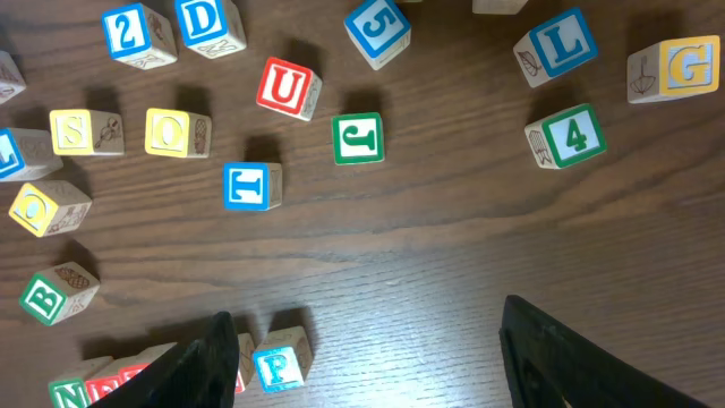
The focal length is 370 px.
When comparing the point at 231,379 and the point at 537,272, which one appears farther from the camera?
the point at 537,272

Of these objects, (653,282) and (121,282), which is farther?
(121,282)

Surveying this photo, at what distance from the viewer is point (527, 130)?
0.781 ft

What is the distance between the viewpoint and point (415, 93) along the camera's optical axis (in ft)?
0.815

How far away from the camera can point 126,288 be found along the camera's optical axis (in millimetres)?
289

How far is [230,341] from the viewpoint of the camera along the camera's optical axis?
0.307 feet

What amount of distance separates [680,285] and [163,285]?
36.9cm

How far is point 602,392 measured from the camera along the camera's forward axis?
58 millimetres

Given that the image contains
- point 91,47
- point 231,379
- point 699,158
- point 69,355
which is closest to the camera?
point 231,379

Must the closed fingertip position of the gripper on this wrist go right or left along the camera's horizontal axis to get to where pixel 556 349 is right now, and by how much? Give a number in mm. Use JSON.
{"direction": "right", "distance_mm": 38}

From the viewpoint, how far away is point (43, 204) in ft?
0.837

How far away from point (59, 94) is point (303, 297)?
241mm

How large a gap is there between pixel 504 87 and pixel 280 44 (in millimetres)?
155

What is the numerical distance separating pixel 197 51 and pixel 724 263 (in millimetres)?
373

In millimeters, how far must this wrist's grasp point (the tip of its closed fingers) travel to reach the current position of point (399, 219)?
168

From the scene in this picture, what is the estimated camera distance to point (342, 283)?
10.59 inches

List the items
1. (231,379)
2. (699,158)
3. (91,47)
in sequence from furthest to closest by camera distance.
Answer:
(91,47) > (699,158) > (231,379)

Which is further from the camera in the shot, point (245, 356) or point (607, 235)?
point (245, 356)

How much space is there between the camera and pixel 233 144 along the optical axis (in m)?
0.266

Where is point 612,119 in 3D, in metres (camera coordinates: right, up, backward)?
(0.164, 0.054, -0.236)

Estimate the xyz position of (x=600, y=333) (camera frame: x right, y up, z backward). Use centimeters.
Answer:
(16.8, -9.1, -25.2)

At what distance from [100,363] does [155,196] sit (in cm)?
14.1

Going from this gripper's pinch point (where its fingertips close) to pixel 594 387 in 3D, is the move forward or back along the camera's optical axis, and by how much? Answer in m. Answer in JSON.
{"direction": "back", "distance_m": 0.035}

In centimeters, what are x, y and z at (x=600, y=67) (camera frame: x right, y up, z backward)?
(15.5, 8.7, -23.3)

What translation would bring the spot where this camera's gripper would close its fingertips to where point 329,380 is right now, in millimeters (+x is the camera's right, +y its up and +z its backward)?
(-23, -101, -184)

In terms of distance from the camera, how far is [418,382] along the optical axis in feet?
0.889
